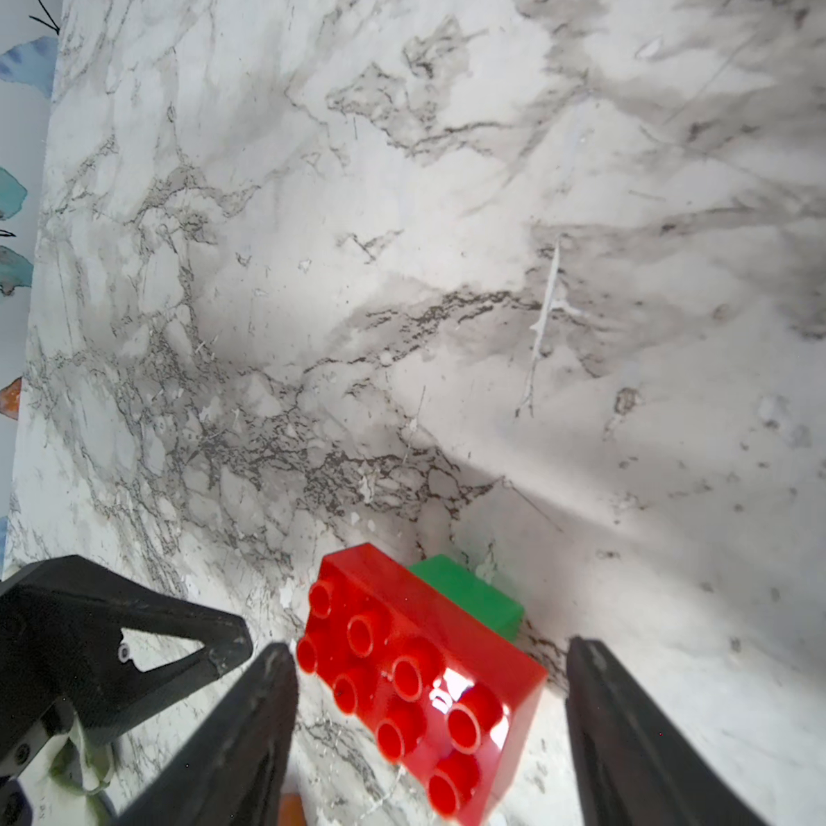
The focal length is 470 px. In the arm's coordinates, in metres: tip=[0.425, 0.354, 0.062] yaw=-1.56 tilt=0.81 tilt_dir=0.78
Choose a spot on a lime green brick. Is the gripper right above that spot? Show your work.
Lime green brick: pixel (475, 595)
Spot straight below the gripper: (458, 650)
Offset right in the image ~ -0.012 m, ignoring height (the point only appears right of the landing spot because of the viewpoint)
Offset up in the image ~ 0.004 m
Image right, in the arm's axes = (cos(yaw), sin(yaw)) = (cos(-1.56), sin(-1.56)) = (0.011, -1.000)
Image up, in the arm's axes = (-sin(yaw), cos(yaw)) = (1.000, 0.011)
Move = offset right * image right + offset up * image up = -0.012 * (0.011, -1.000) + 0.004 * (1.000, 0.011) = (0.004, 0.012) m
New position = tip + move = (0.425, 0.354) + (0.004, 0.012) = (0.429, 0.366) m
Length of the move = sqrt(0.004**2 + 0.012**2) = 0.013 m
Lined up (within 0.02 m)? 0.013 < 0.02, so yes
